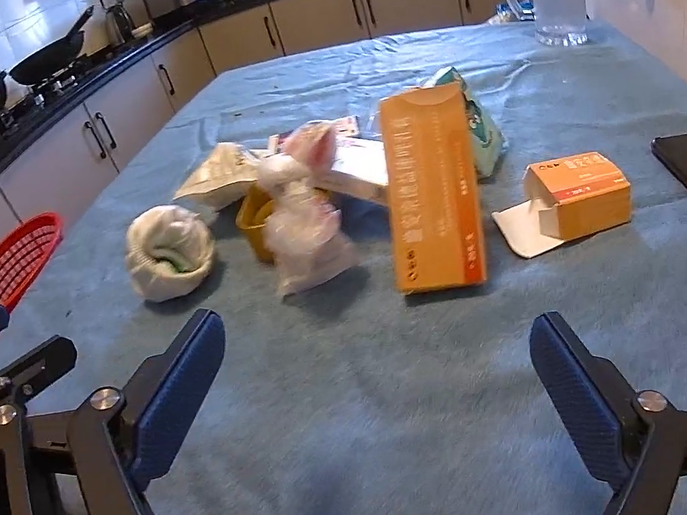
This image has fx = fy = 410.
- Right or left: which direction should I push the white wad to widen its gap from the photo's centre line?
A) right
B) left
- B) left
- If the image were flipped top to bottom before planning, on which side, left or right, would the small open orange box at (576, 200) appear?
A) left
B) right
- B) right
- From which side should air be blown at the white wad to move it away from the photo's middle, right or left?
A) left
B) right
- B) right
